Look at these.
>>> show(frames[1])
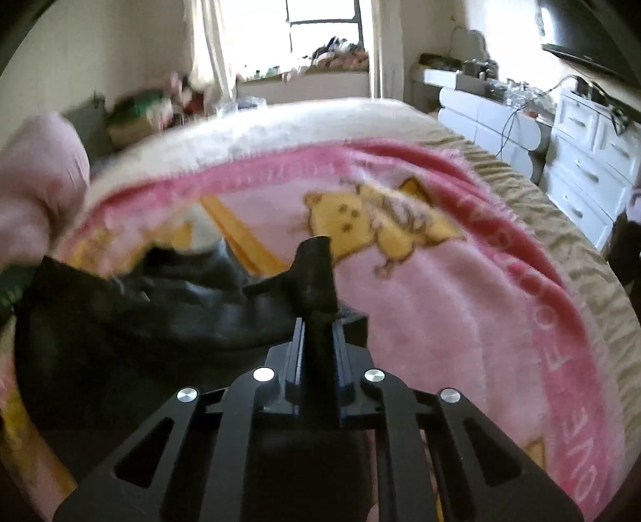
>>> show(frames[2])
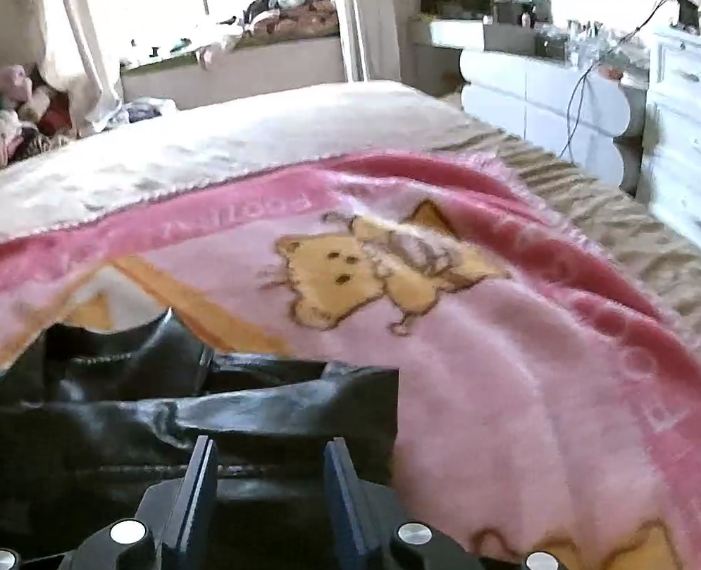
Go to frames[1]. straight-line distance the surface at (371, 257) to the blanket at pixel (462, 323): 11.8 centimetres
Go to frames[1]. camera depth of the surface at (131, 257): 32.2 centimetres
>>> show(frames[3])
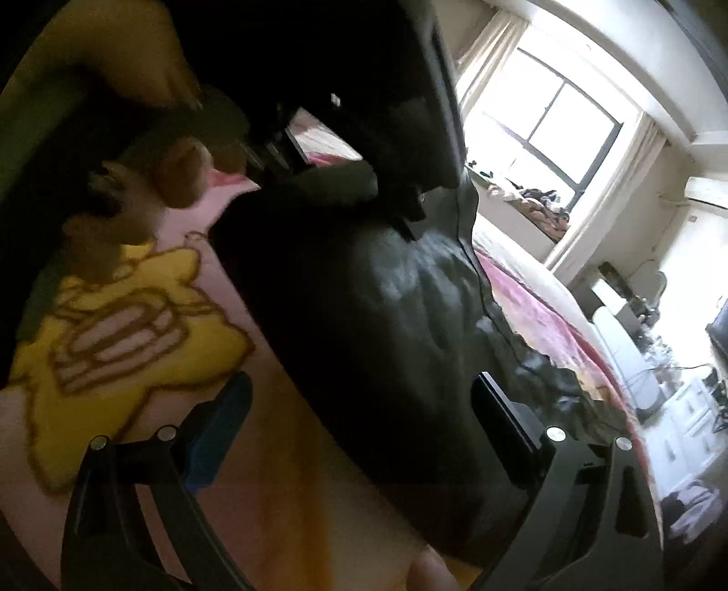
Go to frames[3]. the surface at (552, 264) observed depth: 221.5 centimetres
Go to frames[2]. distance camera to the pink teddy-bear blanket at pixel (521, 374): 27.2 centimetres
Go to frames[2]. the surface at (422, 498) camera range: 20.9 centimetres
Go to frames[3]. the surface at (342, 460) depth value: 13.0 centimetres
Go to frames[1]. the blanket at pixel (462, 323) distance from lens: 18.7 centimetres
